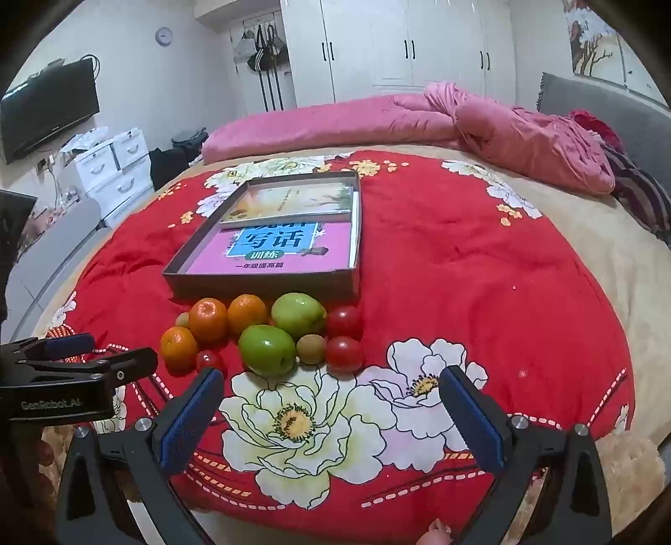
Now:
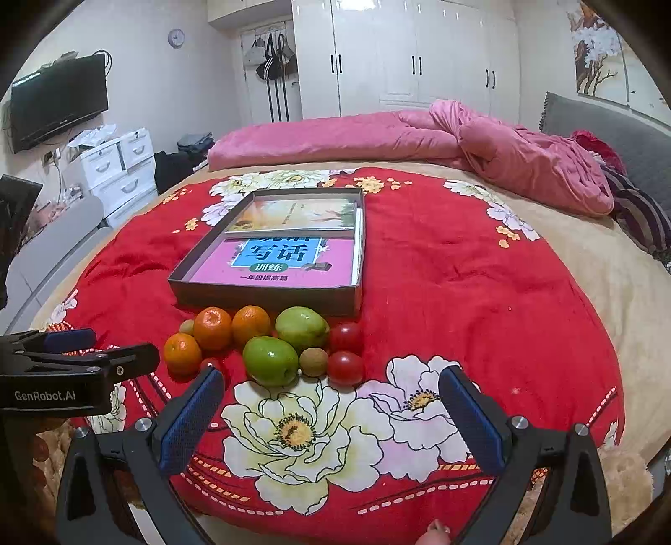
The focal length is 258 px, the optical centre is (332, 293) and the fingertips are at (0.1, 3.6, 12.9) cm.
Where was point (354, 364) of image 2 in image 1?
[353, 350]
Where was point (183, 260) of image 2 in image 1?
[177, 253]
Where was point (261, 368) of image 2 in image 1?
[258, 358]
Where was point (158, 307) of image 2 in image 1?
[155, 302]
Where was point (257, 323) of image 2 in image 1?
[253, 311]
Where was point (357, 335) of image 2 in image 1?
[356, 319]
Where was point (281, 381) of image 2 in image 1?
[279, 370]
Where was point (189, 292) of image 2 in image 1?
[184, 285]
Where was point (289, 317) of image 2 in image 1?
[285, 304]
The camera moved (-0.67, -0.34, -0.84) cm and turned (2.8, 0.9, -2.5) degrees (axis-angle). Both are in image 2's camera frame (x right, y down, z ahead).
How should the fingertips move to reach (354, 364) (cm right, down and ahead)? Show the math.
Match in image 1: (353, 350)
Lens distortion: small
Corrected for the turn = (353, 350) rotated by (-2.8, -0.9, 2.5) degrees = (346, 364)
Parallax in x = 346 - 354 = -8 px, too small to triangulate
Depth ≈ 19.8 cm
Right of the camera ≈ 1.7 cm
Down from the camera ≈ 5.7 cm
Offset = (right, down, depth) - fingertips = (1.7, 5.7, 19.8) - (0.1, 3.6, 12.9) = (1.6, 2.1, 6.9) cm
If I closed now, would that point be between the fingertips? no
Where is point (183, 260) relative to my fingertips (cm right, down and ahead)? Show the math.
Match in image 1: (177, 253)
Lens distortion: too large to triangulate
Depth ≈ 29.2 cm
Right of the camera ≈ -19.4 cm
Down from the camera ≈ -4.2 cm
Offset = (right, down, depth) - fingertips = (-19.4, -4.2, 29.2) - (0.1, 3.6, 12.9) = (-19.5, -7.8, 16.3) cm
If I closed now, would that point be between the fingertips? no
